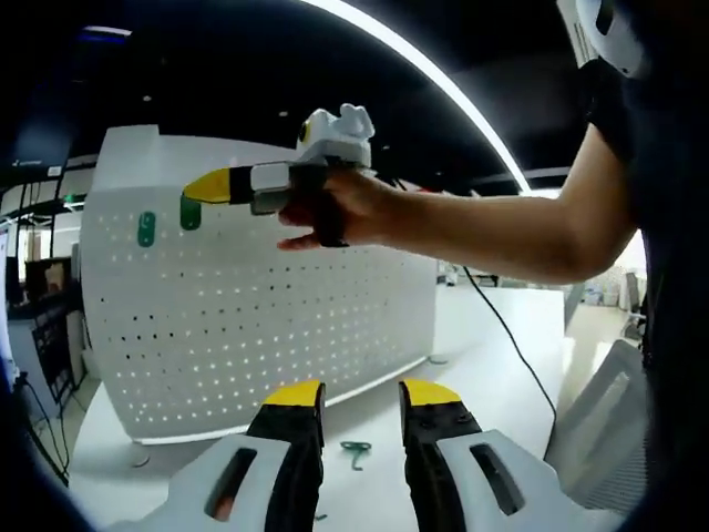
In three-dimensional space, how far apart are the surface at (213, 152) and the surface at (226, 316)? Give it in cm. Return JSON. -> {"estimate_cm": 281.7}
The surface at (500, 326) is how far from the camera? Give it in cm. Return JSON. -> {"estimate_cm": 78.8}
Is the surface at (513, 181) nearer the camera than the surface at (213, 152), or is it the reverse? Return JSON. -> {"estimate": "surface at (213, 152)"}
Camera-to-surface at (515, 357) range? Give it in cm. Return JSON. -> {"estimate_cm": 50.8}
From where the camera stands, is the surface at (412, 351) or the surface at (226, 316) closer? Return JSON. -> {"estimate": "surface at (226, 316)"}
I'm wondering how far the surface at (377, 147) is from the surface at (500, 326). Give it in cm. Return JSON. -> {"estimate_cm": 310.9}
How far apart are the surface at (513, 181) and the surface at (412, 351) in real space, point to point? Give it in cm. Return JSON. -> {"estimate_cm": 533.3}
